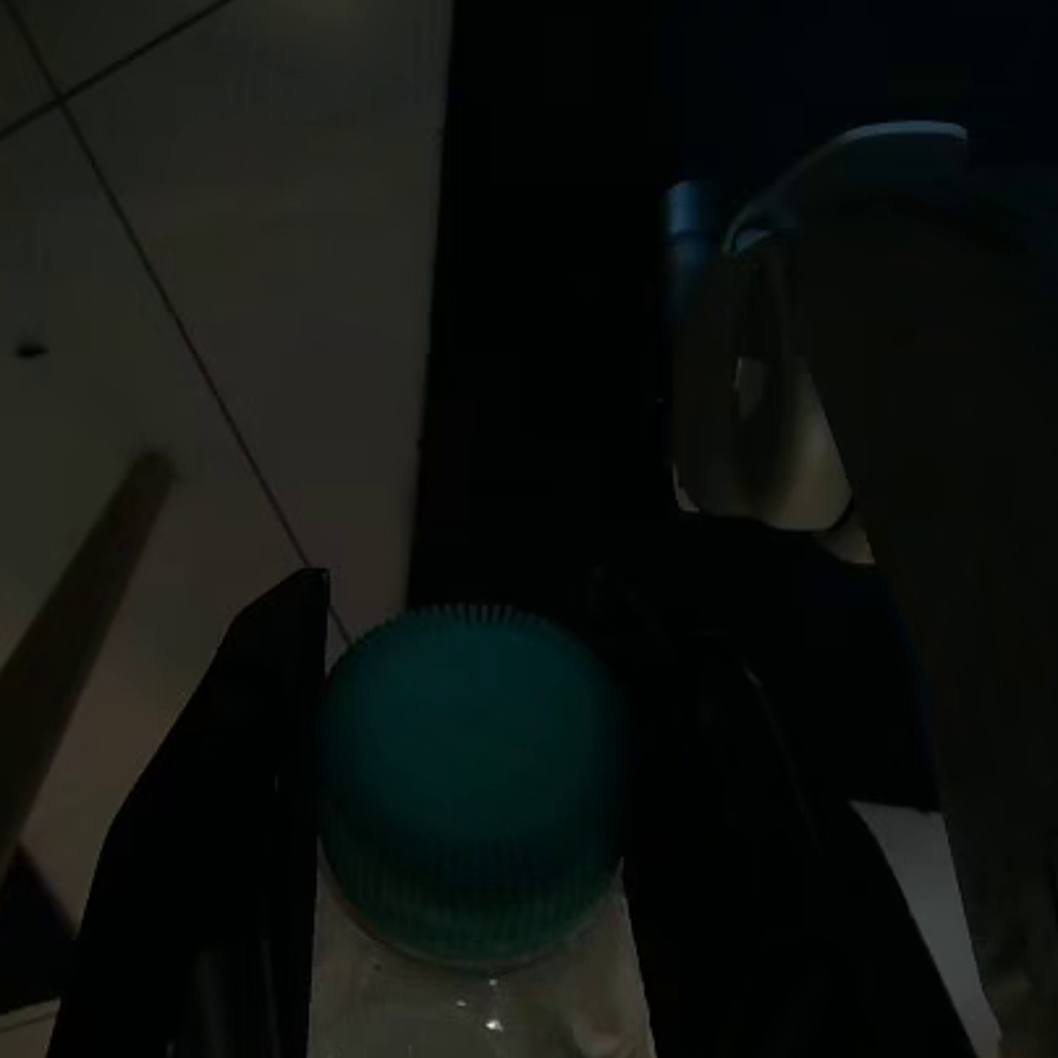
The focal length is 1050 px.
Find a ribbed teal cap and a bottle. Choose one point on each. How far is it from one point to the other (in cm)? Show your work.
Ribbed teal cap: at (470, 721), depth ≈ 8.4 cm
Bottle: at (498, 938), depth ≈ 8.0 cm
Offset across the image ≈ 1.6 cm
Depth offset = 8.4 - 8.0 = 0.4 cm
Distance = sqrt(offset across the image^2 + depth offset^2) = sqrt(1.6^2 + 0.4^2) = 1.6 cm
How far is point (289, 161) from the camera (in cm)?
58.0
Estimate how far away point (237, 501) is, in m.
0.65
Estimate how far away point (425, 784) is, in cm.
8.2
